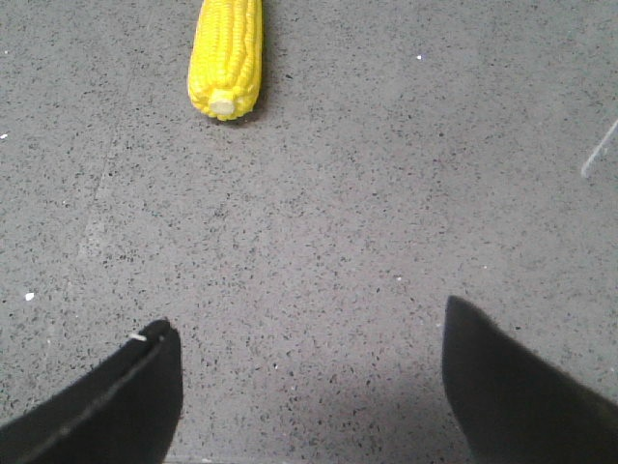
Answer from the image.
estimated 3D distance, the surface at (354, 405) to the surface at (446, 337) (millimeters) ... 152
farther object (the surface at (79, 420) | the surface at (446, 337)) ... surface at (446, 337)
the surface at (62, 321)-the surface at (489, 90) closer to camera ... surface at (62, 321)
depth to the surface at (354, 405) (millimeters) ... 251
